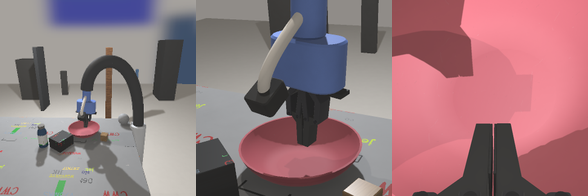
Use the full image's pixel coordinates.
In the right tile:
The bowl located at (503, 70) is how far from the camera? 12.7 centimetres
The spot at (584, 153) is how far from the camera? 14.1 centimetres
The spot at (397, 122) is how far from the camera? 12.6 centimetres
